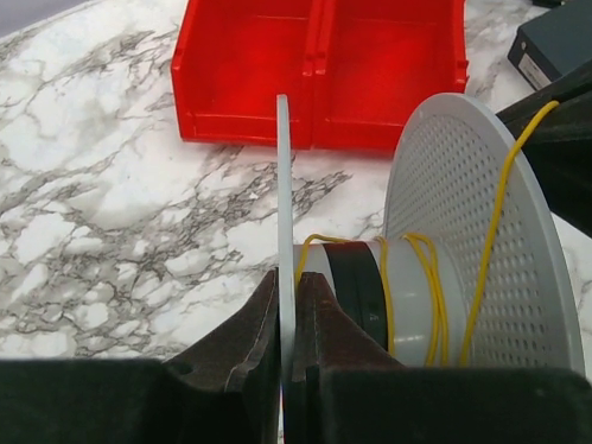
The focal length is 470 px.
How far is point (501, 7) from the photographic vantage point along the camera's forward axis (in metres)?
0.48

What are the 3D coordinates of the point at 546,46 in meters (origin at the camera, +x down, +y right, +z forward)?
(-0.157, 0.225, 0.405)

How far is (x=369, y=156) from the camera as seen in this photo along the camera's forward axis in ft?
1.42

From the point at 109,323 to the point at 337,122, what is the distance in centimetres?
26.2

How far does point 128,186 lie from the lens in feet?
1.48

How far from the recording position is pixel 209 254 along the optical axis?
41.9 centimetres

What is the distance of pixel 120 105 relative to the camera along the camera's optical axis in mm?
487

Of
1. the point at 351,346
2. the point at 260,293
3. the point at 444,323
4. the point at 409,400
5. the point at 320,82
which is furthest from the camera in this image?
the point at 320,82

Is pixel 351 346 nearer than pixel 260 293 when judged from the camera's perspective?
Yes

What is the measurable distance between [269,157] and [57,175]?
0.21 metres

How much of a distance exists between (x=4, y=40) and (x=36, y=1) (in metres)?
0.06

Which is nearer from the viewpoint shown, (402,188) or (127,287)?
(402,188)

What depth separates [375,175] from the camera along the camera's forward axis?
42.7 centimetres

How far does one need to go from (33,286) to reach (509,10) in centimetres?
54.1

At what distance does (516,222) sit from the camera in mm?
128

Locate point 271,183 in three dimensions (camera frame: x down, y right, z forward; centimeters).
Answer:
(-3.6, -2.3, 43.6)

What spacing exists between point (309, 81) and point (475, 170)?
0.831ft

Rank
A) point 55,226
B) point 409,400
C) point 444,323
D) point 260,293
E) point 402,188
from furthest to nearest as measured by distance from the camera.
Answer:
point 55,226, point 402,188, point 444,323, point 260,293, point 409,400

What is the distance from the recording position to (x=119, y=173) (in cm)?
45.8

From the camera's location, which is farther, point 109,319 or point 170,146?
point 170,146

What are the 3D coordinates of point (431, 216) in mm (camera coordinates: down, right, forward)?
(-2, 56, 189)

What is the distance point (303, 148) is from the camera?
42.0cm

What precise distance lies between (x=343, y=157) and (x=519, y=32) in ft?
0.65
